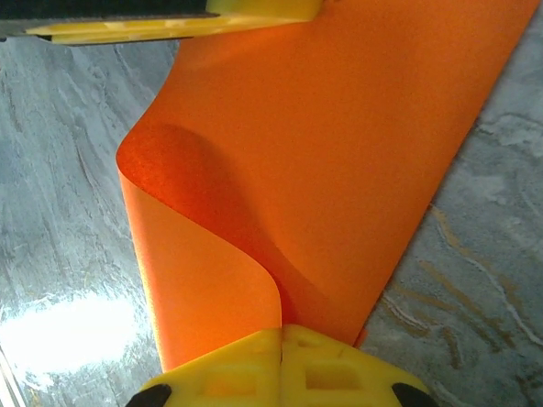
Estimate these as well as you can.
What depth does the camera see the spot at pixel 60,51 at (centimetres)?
18

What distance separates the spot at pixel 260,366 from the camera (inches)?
3

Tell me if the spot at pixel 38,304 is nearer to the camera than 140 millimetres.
no

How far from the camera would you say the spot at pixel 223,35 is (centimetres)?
11

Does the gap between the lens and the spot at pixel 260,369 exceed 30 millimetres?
yes

